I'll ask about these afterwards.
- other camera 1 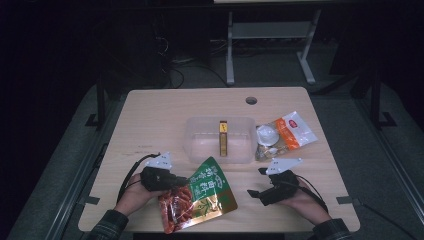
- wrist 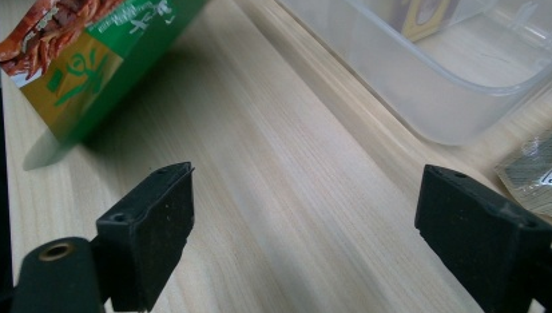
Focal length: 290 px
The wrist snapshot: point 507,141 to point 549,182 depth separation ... 2.2cm
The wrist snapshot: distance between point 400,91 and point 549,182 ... 8.3cm
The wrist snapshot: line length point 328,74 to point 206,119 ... 8.6cm
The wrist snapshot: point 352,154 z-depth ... 16.2cm
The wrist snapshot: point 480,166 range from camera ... 15.4cm
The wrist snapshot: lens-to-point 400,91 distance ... 15.8cm
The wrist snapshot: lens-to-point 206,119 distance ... 18.3cm
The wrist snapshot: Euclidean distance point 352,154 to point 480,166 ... 6.8cm
